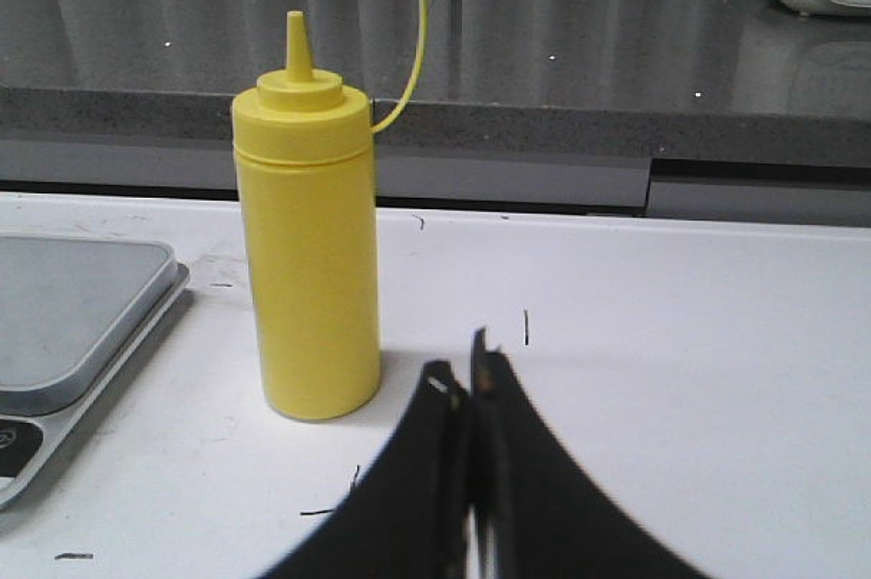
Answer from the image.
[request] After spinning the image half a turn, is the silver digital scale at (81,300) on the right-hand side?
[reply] yes
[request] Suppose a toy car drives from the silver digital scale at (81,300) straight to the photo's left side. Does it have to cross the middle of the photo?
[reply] no
